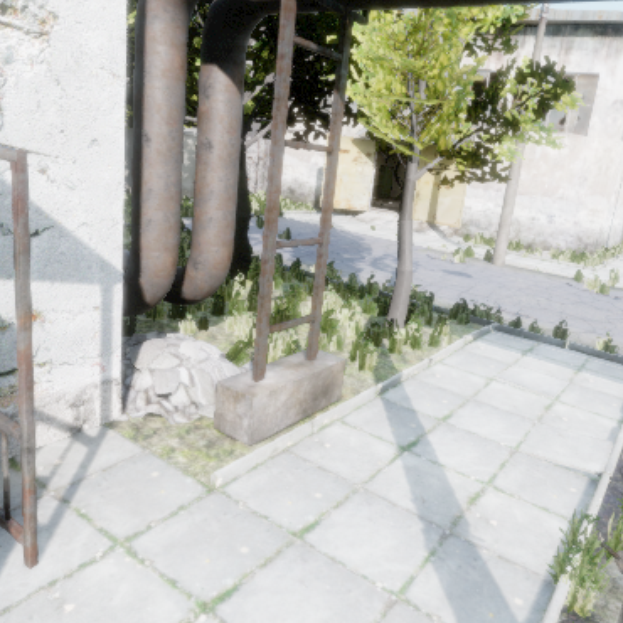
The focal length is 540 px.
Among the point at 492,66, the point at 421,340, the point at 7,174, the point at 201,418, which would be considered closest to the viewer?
the point at 7,174

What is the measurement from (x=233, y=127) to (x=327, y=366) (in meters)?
3.41

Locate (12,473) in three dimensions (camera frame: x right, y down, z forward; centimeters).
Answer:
(-275, 150, 537)

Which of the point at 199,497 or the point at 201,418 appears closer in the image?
the point at 199,497

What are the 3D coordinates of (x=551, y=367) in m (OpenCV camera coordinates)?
(4.36, 1.01, 9.40)

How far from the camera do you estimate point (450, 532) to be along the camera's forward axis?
4944 millimetres

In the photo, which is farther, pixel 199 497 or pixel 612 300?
pixel 612 300

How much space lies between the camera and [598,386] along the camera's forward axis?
873 centimetres

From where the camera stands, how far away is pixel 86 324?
19.3 feet

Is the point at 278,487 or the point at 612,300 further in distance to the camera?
the point at 612,300

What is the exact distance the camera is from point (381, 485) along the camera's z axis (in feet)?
18.3

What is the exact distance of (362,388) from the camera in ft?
25.8

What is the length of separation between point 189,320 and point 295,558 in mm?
5597

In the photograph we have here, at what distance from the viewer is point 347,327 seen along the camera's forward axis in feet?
32.8

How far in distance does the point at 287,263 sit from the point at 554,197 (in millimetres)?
14674

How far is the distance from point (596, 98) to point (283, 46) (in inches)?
860

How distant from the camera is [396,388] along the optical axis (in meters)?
7.97

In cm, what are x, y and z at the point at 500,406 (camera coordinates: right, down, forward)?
(278, 138, 765)

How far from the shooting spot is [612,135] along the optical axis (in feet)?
71.4

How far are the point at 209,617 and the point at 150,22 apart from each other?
5905 mm

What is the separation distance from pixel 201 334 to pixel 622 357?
25.9ft

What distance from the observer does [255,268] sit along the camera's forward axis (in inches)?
554

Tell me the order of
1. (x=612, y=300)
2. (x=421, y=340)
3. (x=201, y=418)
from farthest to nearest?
(x=612, y=300), (x=421, y=340), (x=201, y=418)
